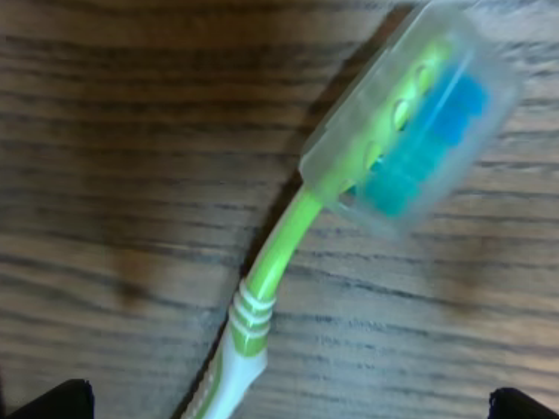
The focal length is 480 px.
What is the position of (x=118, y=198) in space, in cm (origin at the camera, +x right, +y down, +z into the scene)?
(-3.3, -0.2, 10.0)

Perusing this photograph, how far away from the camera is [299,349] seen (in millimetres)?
112

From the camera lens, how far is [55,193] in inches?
3.97

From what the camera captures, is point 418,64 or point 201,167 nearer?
point 418,64

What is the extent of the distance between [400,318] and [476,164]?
0.125 ft

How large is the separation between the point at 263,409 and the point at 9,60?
0.095 metres

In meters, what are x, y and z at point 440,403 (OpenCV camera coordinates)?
(0.040, 0.048, 0.116)

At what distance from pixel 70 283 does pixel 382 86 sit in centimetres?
7.9

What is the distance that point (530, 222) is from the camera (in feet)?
0.320

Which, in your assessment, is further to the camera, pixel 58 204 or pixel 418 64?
pixel 58 204

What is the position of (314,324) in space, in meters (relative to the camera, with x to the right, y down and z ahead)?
(0.008, 0.026, 0.109)

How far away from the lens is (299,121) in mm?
93

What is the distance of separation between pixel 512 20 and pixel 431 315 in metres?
0.062

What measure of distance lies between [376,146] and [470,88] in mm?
21

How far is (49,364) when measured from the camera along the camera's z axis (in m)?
0.118

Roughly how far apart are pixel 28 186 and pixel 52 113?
0.66 inches

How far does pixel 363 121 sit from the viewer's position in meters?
0.078

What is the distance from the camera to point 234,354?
103 millimetres

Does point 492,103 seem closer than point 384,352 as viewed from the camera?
Yes

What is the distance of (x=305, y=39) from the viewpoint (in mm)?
87

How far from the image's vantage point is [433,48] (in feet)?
0.249
